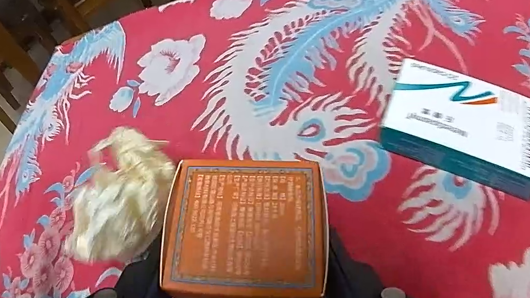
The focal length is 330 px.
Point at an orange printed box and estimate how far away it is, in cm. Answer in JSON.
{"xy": [244, 226], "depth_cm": 9.3}
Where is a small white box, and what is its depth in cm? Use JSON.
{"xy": [486, 133], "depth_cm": 12.2}
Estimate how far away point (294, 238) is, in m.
0.090
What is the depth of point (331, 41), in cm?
20.6
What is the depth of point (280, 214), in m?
0.094
